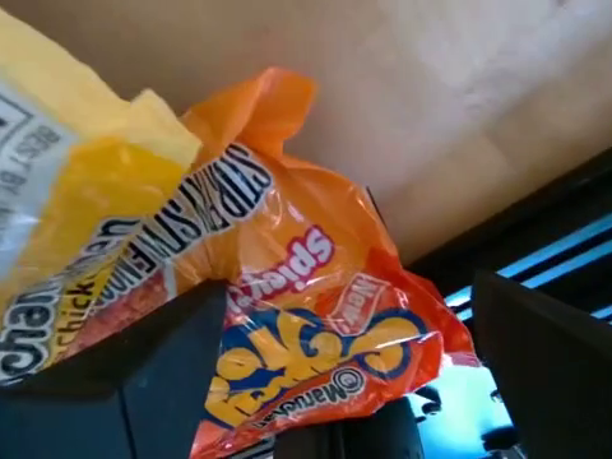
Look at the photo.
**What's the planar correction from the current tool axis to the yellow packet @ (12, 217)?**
Left: 5.8cm, up: 3.4cm

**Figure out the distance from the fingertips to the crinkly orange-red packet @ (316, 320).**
About 1.2cm

